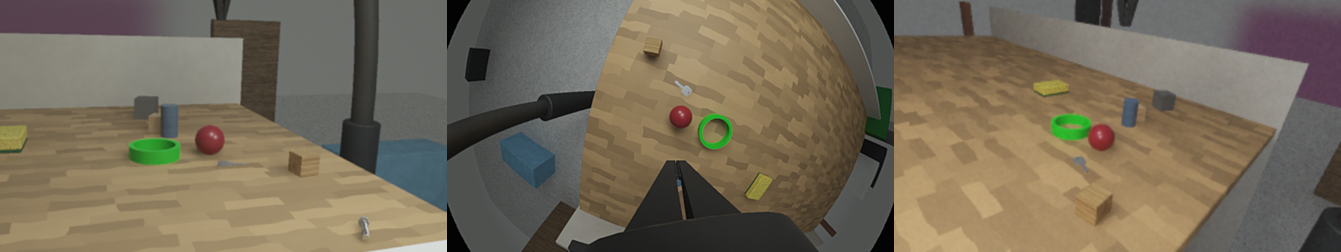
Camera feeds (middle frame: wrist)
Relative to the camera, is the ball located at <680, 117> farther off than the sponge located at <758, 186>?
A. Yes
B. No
B
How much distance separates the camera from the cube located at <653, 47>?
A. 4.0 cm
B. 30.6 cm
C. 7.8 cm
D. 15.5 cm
B
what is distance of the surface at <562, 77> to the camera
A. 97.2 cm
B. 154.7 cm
A
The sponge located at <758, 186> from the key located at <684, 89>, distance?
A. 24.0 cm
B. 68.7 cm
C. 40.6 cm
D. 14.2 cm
C
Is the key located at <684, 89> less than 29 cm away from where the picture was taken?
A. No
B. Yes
A
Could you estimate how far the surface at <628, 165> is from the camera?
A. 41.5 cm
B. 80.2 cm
A
